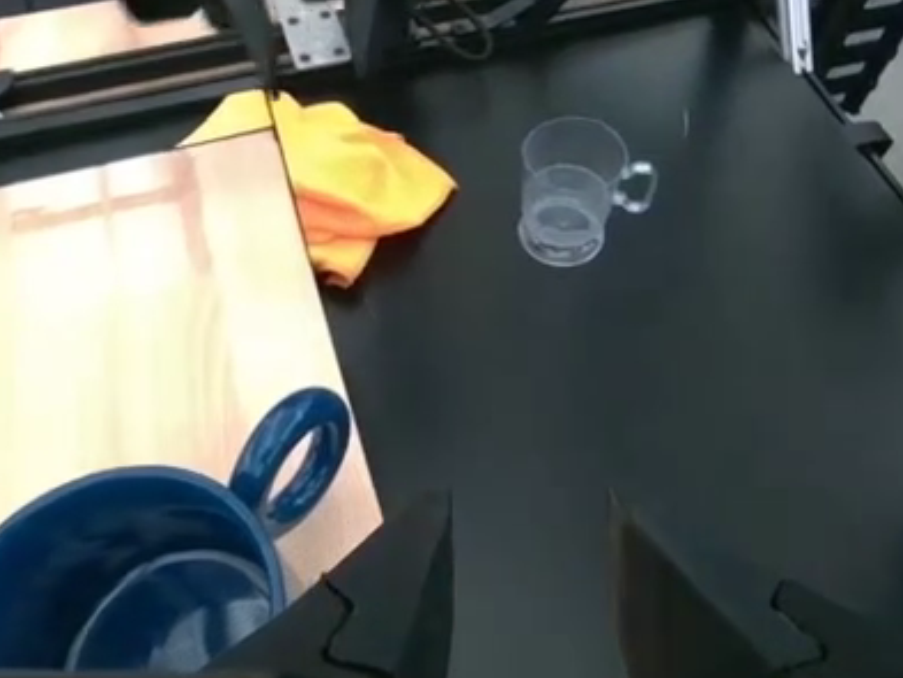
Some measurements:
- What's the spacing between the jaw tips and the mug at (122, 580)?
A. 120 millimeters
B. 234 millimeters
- B
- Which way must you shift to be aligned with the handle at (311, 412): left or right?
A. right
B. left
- B
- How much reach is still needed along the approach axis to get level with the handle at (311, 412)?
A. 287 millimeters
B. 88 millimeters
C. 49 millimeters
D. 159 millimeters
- D
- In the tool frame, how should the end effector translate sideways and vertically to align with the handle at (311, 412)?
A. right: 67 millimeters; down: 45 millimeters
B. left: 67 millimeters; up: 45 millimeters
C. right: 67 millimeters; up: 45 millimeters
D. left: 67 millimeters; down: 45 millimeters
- D
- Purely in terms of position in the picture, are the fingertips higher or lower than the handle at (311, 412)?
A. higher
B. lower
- B
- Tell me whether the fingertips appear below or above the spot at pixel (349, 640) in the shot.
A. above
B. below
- A
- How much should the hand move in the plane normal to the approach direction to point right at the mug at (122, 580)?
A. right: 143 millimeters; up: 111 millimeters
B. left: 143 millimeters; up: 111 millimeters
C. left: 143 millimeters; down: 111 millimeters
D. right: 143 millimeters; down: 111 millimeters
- C
